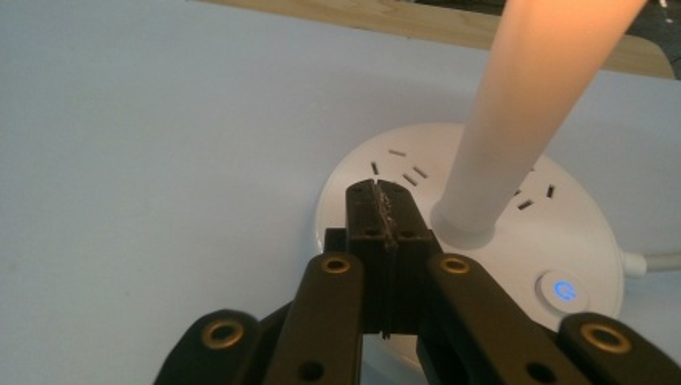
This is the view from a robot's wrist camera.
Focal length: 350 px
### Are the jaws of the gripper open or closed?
The jaws of the gripper are closed.

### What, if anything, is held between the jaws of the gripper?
Nothing is visibly held between the jaws of the gripper.

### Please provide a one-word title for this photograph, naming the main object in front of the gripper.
Lamp

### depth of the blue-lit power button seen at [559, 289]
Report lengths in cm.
12.1 cm

